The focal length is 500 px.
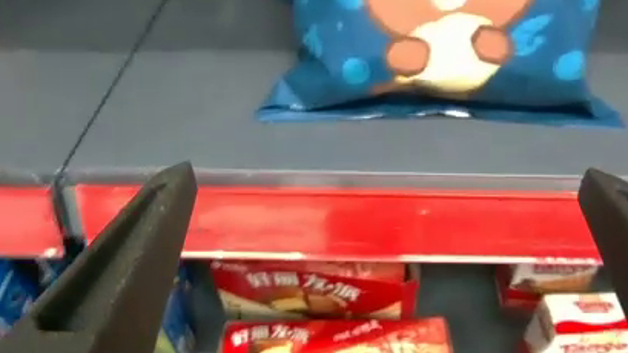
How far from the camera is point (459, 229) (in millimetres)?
272

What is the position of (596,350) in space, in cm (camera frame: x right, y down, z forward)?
(30.9, 19.1, 51.9)

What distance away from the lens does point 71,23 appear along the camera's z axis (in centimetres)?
40.6

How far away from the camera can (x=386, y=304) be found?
60.1 cm

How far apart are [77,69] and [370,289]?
15.22 inches

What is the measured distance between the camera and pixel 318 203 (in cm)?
27.7

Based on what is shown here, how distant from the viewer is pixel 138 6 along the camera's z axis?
0.42 m

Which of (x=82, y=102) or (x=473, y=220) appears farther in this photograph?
(x=82, y=102)

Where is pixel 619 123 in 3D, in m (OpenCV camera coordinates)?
(0.185, -0.032, 0.291)

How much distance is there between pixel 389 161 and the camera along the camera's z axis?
11.06 inches

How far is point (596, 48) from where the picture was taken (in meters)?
0.35

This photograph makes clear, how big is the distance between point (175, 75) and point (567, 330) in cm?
44.9

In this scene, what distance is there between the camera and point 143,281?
3.70 inches

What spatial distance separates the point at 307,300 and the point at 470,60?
0.41 m

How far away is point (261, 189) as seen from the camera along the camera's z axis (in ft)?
0.92

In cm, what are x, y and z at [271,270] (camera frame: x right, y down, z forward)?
(-5.0, 11.2, 60.0)

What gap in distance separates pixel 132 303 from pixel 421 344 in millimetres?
481

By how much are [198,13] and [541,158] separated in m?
0.29

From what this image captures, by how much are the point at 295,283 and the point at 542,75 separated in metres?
0.40
